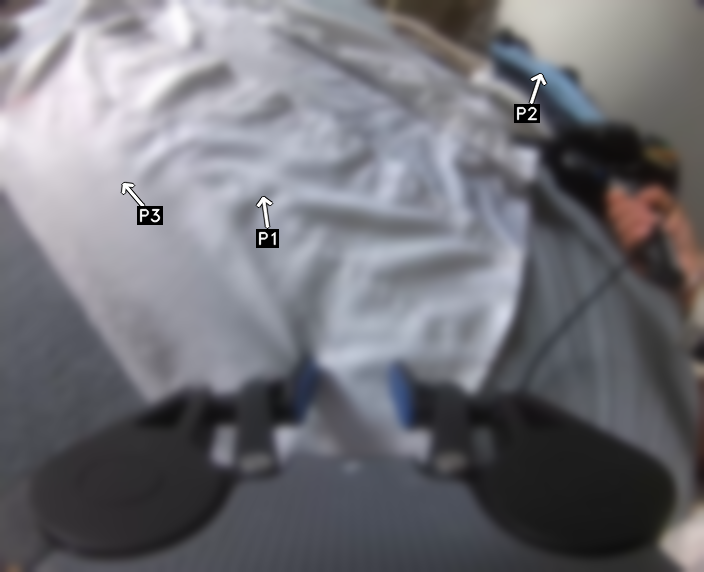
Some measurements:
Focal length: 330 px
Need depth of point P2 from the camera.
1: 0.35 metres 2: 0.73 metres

1

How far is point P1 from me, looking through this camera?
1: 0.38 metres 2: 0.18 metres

2

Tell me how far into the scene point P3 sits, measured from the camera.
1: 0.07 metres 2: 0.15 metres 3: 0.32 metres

2

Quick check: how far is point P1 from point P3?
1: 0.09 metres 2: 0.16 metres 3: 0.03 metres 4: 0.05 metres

1

